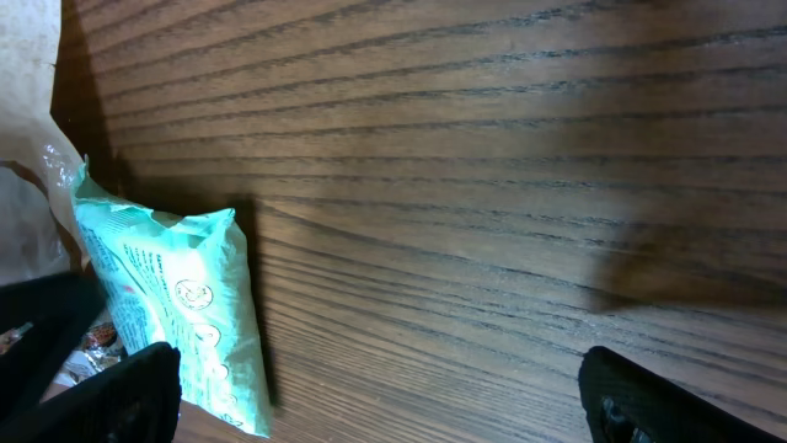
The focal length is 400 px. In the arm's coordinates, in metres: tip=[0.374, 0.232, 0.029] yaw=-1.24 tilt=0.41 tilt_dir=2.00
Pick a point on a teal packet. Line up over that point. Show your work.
Teal packet: pixel (170, 265)
Spot straight below the gripper: (436, 284)
Offset right in the picture ~ -0.084 m
Offset up in the picture ~ 0.001 m
Picture right, in the arm's axes = (cos(yaw), sin(yaw)) = (cos(-1.24), sin(-1.24)) = (0.325, -0.946)
Picture up, in the arm's axes = (-sin(yaw), cos(yaw)) = (0.946, 0.325)
Move = offset right * picture right + offset up * picture up = -0.084 * (0.325, -0.946) + 0.001 * (0.946, 0.325) = (-0.026, 0.080) m
Goal = tip + move = (0.374, 0.232) + (-0.026, 0.080) = (0.348, 0.312) m
Distance to move = sqrt((-0.026)**2 + 0.080**2) = 0.084 m
Lined up to begin with (within 0.02 m)? 0.084 >= 0.02, so no
